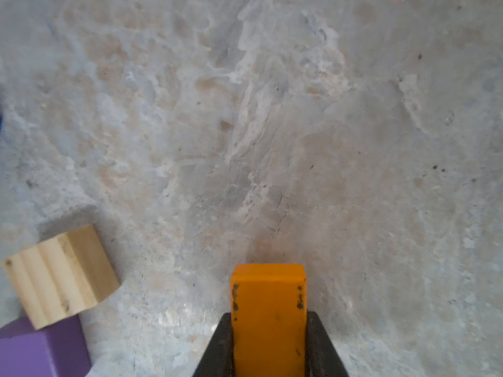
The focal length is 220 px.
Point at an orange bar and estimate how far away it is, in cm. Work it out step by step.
Location: (268, 287)
Opposite edges: (232, 323), (306, 323)
Span in pixels = 306 - 232 = 74 px
True span ≈ 2.8 cm
Depth = focal length · true span / span in pixels = 220 · 2.8 / 74 = 8.3 cm
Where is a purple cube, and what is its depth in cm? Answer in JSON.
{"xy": [26, 355], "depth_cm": 9.1}
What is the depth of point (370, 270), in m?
0.103
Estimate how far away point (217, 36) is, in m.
0.092
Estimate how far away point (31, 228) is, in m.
0.101
